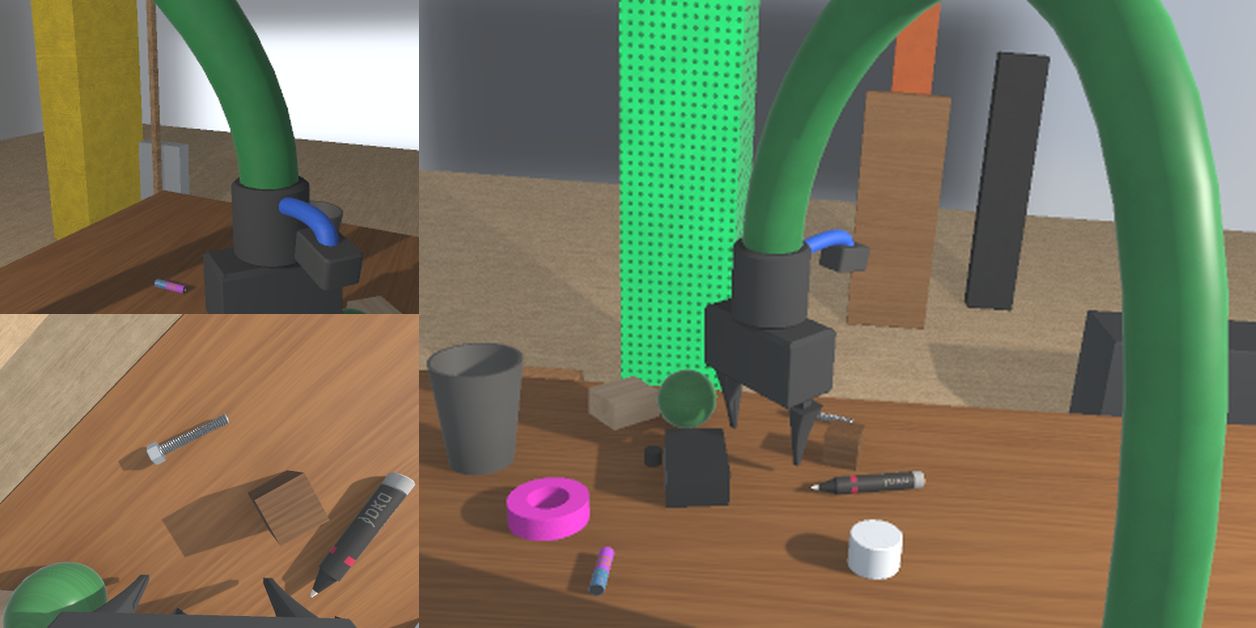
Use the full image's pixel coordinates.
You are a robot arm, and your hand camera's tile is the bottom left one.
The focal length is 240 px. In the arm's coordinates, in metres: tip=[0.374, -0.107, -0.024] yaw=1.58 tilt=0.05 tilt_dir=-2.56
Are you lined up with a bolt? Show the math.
Bolt: at (160, 451)
Spot straight below the gripper: (206, 570)
Offset right in the picture: about -0.032 m
Offset up in the picture: about 0.087 m
Picture right, in the arm's axes = (cos(yaw), sin(yaw)) = (cos(1.58), sin(1.58)) = (-0.009, 1.000)
Picture up, in the arm's axes = (-sin(yaw), cos(yaw)) = (-1.000, -0.009)
Move = offset right * picture right + offset up * picture up = -0.032 * (-0.009, 1.000) + 0.087 * (-1.000, -0.009) = (-0.087, -0.033) m
New position = tip + move = (0.374, -0.107) + (-0.087, -0.033) = (0.287, -0.140) m
Distance to move = sqrt((-0.087)^2 + (-0.033)^2) = 0.093 m
Lined up (within 0.02 m)? 0.093 >= 0.02, so no
